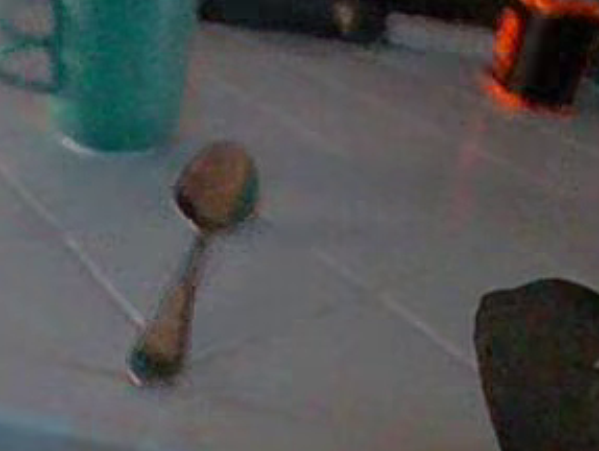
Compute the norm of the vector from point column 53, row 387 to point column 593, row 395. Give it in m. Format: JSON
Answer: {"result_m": 0.191}
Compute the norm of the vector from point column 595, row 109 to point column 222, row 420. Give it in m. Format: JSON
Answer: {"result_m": 0.555}
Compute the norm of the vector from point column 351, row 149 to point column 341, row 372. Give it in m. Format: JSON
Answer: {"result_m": 0.243}
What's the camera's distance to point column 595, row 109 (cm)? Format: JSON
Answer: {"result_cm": 71.5}
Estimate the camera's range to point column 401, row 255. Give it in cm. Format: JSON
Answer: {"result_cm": 38.0}
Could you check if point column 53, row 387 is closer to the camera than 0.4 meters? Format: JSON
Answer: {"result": true}
